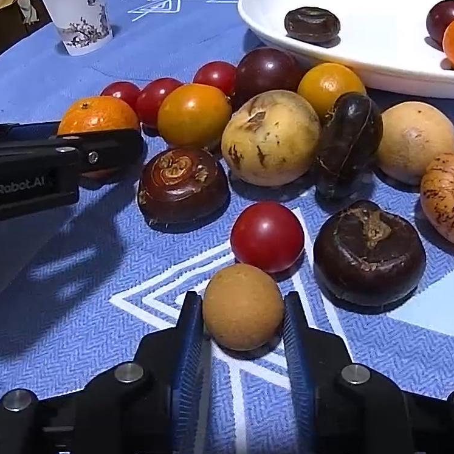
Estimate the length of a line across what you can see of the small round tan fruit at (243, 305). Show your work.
Actual size ~ 2.9 cm
Opposite edges: (243, 264), (243, 351)
Size in pixels = 351 - 264 = 87 px
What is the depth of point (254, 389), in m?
0.116
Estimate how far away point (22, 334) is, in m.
0.137
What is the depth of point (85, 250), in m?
0.167
